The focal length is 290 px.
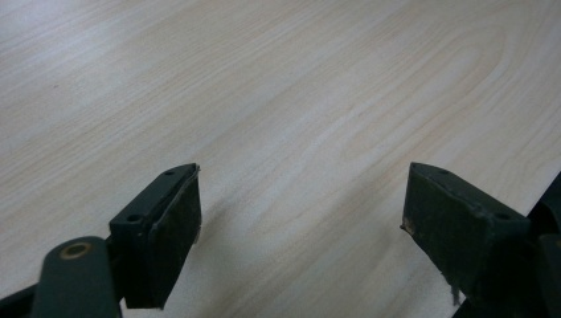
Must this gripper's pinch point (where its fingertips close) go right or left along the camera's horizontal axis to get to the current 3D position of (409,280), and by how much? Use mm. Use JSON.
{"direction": "right", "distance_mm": 38}

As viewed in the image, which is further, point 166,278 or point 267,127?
point 267,127

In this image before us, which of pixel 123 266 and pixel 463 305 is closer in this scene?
pixel 123 266

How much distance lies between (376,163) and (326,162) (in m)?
0.022

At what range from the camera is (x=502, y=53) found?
0.505ft

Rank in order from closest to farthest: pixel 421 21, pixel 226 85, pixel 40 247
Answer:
pixel 40 247 → pixel 226 85 → pixel 421 21

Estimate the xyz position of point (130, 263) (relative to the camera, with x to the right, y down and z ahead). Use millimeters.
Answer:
(-33, 23, 63)

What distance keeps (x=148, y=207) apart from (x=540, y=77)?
0.627ft

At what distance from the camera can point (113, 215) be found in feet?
0.374

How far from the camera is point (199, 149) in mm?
127

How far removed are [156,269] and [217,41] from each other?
0.126m

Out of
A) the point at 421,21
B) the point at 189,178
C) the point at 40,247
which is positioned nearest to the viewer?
the point at 189,178

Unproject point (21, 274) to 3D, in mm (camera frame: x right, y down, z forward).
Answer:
(-94, 42, 104)

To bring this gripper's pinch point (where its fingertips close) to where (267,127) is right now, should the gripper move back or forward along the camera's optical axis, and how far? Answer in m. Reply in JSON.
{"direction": "forward", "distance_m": 0.019}

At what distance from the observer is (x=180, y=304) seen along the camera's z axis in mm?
101

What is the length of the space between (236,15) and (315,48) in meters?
0.051

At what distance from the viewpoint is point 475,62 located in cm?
15.1

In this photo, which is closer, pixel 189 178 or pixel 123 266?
pixel 123 266

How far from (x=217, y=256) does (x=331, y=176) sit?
0.056 m

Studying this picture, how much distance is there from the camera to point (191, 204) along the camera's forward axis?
8.5cm

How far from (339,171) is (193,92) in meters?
0.079

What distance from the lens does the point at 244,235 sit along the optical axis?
0.112 metres

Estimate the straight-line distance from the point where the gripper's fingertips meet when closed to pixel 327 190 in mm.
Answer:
13

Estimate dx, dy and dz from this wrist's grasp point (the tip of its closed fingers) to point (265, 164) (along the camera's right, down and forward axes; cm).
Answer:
(-1.6, -0.5, 1.1)

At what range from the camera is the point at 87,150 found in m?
0.126

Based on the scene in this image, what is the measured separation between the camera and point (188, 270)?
10.6 centimetres

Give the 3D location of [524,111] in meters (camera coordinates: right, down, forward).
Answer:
(0.118, -0.023, 0.138)
